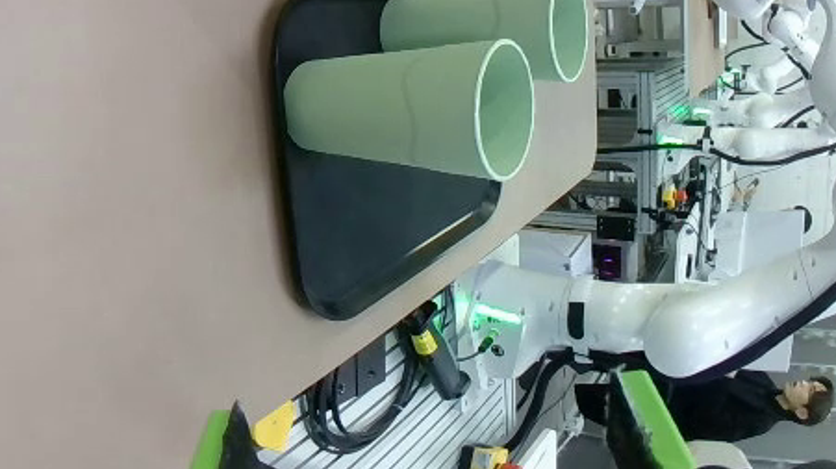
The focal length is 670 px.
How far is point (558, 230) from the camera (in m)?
2.563
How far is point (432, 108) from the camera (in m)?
0.390
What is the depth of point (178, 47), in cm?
37.9
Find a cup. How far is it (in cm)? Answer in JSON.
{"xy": [542, 13], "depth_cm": 47.0}
